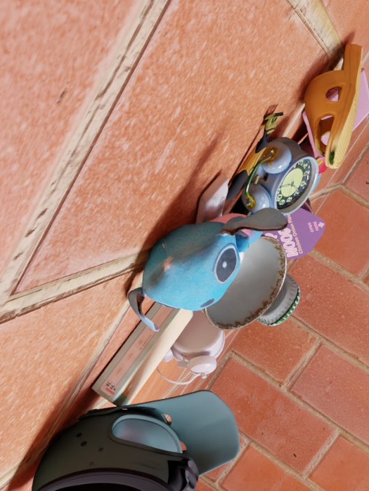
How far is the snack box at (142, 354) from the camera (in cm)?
99.1
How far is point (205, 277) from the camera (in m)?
0.735
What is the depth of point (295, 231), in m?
1.240
